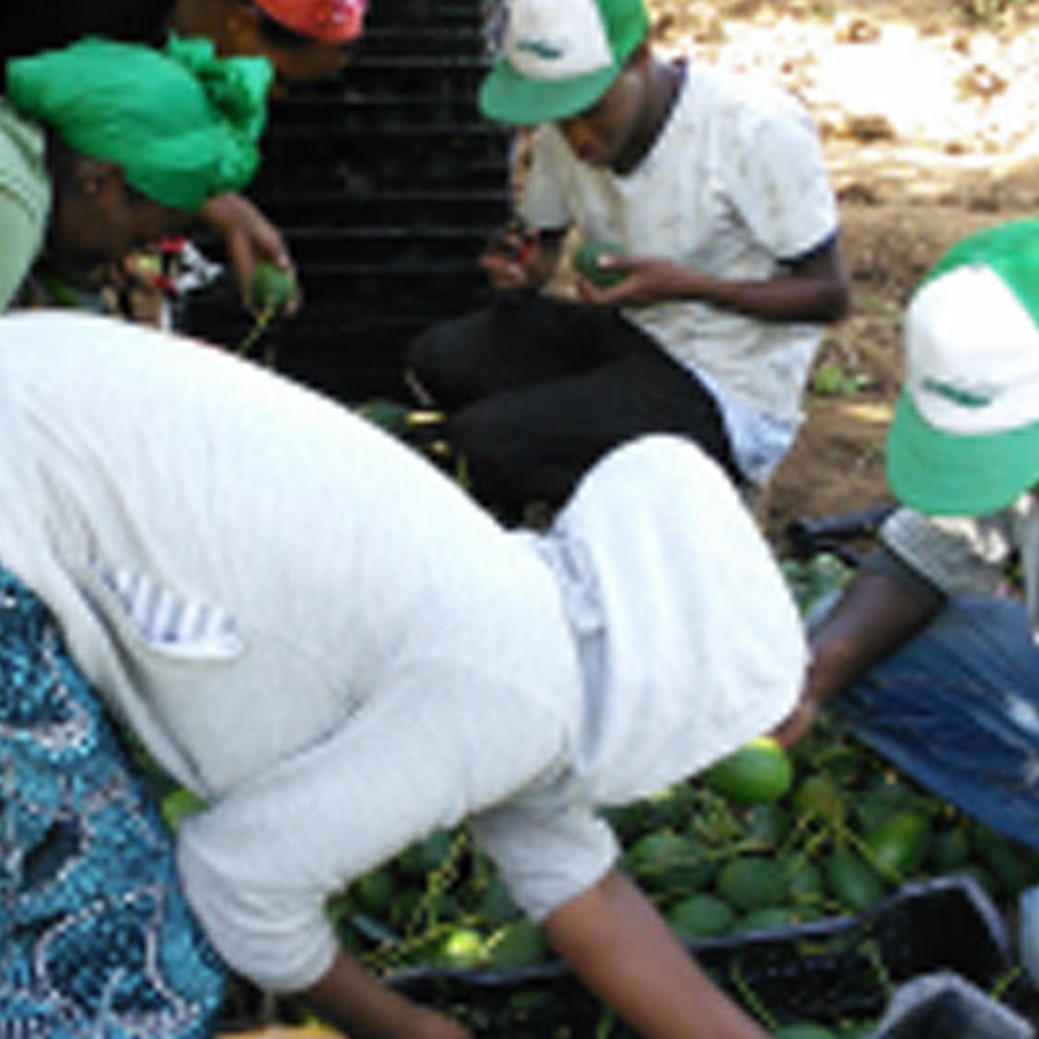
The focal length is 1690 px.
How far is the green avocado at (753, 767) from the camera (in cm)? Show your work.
Endpoints: (718, 795), (787, 752)
Real size ≈ 11.4 cm
Apparent size = √((787 − 718)² + (795 − 752)²) = 81 px
Depth = focal length × real size ÷ apparent size = 1690 × 11.4 ÷ 81 = 237.9 cm
